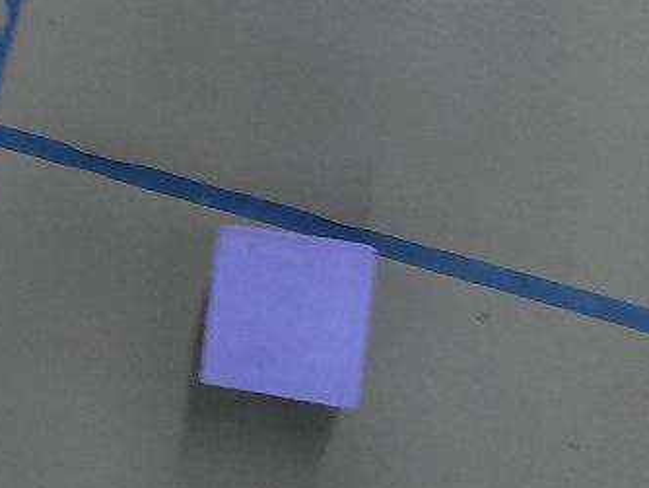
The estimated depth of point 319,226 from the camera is 39.8 cm.
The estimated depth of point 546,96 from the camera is 39.7 cm.
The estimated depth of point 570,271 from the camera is 39.9 cm.
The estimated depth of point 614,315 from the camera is 39.9 cm.
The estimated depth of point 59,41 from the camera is 39.5 cm.
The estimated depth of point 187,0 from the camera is 39.5 cm.
